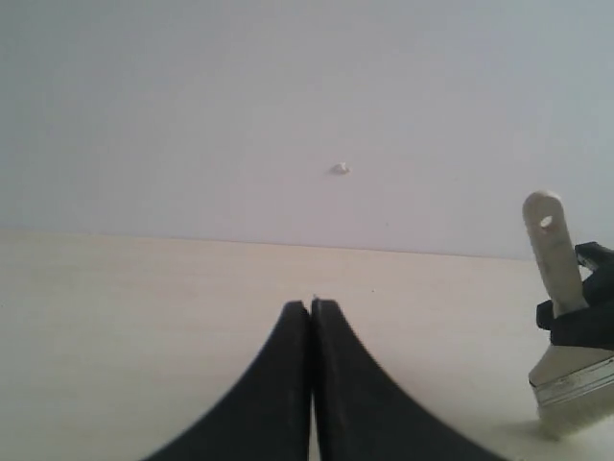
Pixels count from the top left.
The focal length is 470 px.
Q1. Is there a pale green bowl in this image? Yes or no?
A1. No

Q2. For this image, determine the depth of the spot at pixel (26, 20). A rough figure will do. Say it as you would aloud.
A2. Four hundred ninety-two millimetres

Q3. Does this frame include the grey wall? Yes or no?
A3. Yes

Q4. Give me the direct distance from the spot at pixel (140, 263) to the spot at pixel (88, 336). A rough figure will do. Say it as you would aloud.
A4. One hundred thirty-seven millimetres

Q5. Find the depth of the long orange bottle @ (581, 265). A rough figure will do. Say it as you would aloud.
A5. Not in this picture

